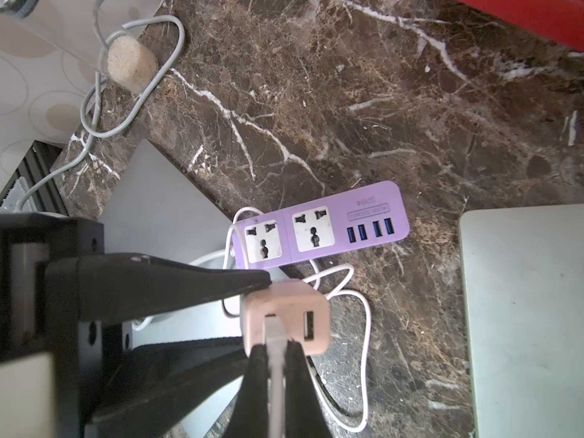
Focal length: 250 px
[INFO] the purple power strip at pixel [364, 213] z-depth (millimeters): 212
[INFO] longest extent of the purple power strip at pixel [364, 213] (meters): 0.143
